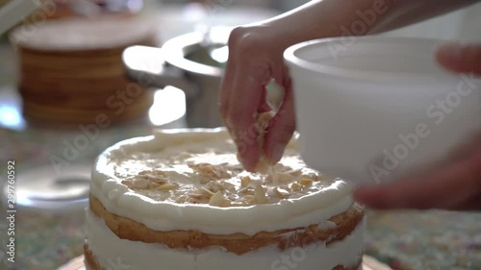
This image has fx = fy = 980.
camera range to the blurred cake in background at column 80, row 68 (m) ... 1.53
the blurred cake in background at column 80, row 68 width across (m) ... 0.22
